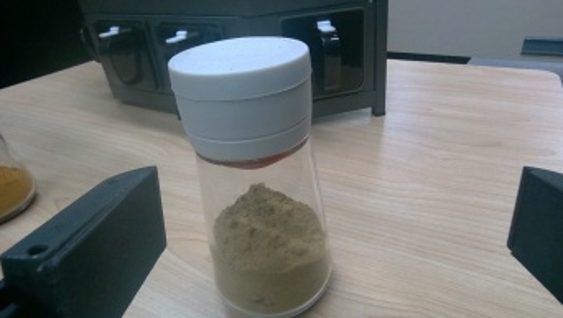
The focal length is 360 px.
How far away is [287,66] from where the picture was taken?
12.8 cm

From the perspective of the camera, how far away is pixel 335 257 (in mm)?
229

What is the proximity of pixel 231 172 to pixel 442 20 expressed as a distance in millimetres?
1746

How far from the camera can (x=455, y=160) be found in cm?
31.4

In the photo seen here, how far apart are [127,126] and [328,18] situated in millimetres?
290

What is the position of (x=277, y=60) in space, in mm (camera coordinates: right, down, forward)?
(-1, -36, 131)

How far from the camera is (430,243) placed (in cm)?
23.1

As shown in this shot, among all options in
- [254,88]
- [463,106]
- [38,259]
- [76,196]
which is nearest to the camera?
[38,259]

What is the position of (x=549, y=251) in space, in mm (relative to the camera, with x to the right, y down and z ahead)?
(60, 21, 77)

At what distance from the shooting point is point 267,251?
0.541 feet

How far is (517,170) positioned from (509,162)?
1.5 cm

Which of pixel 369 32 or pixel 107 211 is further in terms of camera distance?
pixel 369 32

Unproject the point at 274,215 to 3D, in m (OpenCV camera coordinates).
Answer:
(-0.003, 0.024, 0.158)

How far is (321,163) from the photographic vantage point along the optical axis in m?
0.335

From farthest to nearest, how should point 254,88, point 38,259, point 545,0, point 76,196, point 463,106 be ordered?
point 545,0 → point 463,106 → point 76,196 → point 254,88 → point 38,259

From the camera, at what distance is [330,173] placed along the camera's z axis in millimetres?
318

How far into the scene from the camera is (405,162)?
1.054 feet

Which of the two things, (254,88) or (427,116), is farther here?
(427,116)

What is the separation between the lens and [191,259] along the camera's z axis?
0.798 ft

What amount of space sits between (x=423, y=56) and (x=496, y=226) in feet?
5.583

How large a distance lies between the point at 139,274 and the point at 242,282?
10.0cm

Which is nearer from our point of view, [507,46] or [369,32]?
[369,32]

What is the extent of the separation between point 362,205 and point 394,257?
0.190 ft
